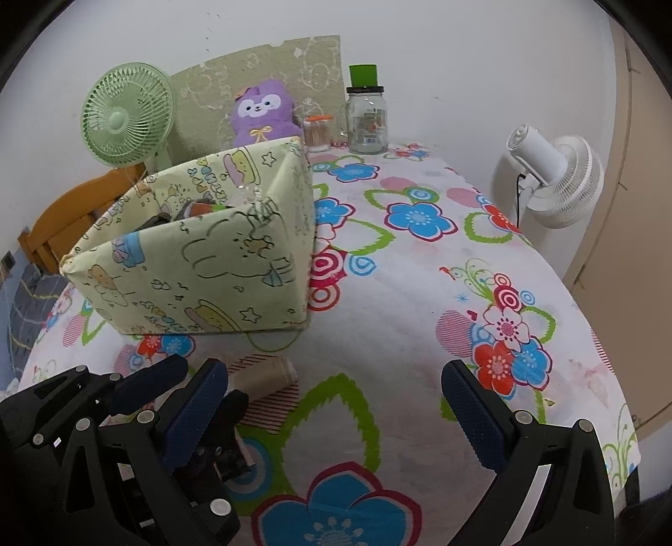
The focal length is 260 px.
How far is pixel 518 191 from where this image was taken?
0.50 metres

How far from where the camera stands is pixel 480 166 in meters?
0.60

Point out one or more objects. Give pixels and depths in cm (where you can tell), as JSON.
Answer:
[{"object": "green desk fan", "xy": [126, 118]}, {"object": "small toothpick jar", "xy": [317, 132], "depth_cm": 47.0}, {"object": "purple plush", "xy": [261, 114], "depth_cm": 40.9}, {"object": "wooden chair", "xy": [63, 214]}, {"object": "green lid", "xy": [363, 75], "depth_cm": 35.1}, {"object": "white fan", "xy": [555, 177]}]

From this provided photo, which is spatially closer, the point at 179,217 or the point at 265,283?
the point at 265,283

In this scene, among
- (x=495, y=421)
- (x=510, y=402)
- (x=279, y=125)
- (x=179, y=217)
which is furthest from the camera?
(x=279, y=125)

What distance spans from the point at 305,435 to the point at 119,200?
27.5 centimetres

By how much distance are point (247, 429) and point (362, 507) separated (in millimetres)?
80

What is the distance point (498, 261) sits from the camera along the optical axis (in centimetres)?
20.9

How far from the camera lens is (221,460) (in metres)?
0.10

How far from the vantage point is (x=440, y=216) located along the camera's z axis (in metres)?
0.27

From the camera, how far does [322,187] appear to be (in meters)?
0.35

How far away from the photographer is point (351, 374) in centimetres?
15.2

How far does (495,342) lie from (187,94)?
740mm

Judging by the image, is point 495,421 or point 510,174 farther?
point 510,174

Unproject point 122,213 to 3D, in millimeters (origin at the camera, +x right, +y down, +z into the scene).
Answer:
(-216, -75, 190)

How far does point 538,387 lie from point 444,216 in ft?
0.69

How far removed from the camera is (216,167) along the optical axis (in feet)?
0.74

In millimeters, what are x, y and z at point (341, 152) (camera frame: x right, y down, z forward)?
(15, -276, 478)
